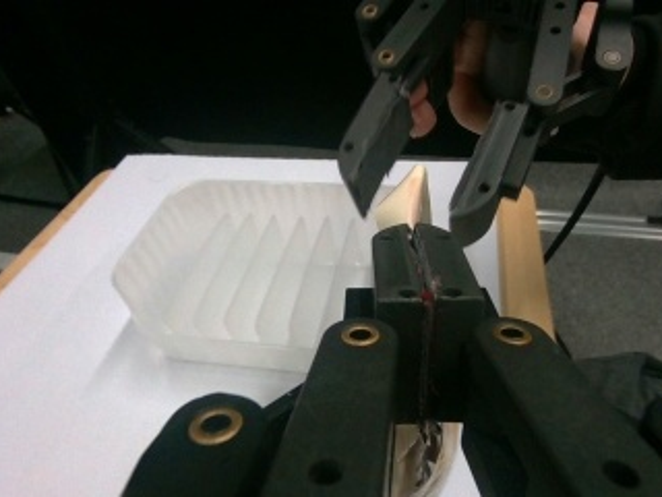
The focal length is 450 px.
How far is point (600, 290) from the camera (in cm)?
120.2
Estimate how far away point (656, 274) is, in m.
1.224
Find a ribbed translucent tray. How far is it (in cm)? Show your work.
Position in the image: (247, 253)
Endpoints: (240, 365), (247, 183)
Apparent size = sqrt((247 - 240)^2 + (365 - 183)^2) = 182 px
Real size: about 16.4 cm
Depth = focal length * real size / apparent size = 450 * 16.4 / 182 = 40.5 cm
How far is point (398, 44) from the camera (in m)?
0.161
